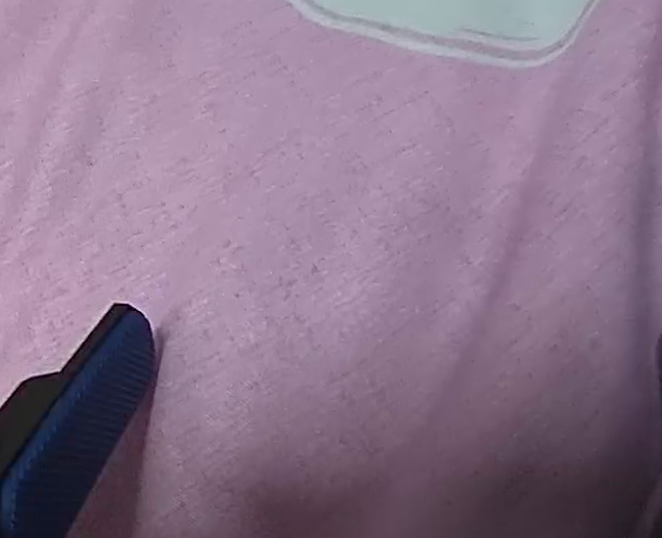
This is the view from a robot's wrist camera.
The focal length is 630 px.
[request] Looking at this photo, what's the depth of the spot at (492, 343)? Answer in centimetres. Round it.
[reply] 12
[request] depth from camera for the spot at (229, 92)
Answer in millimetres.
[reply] 161
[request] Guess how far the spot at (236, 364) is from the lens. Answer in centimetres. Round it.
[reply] 13
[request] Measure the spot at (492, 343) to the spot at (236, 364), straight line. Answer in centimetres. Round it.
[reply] 5
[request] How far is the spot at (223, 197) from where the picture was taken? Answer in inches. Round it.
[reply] 6
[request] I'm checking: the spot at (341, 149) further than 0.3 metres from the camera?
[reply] No.
